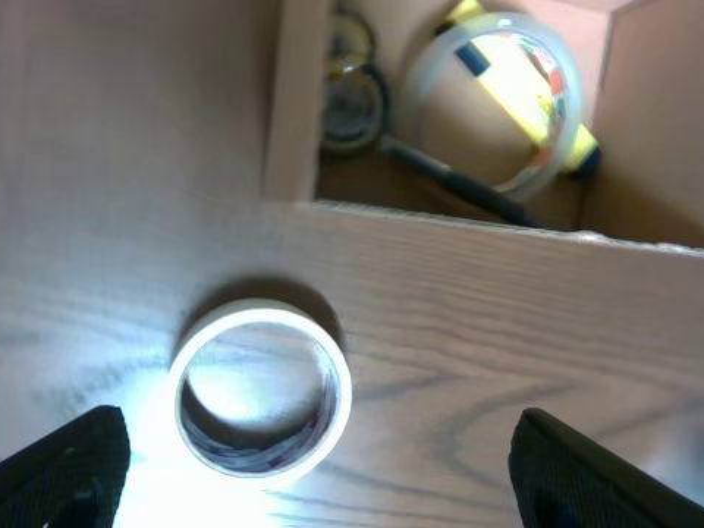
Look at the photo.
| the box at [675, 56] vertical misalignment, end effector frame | 63 millimeters up. |
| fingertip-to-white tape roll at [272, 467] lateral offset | 21 millimeters to the left. |
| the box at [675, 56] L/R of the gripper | Right. |
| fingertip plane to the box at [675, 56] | 177 millimeters. |
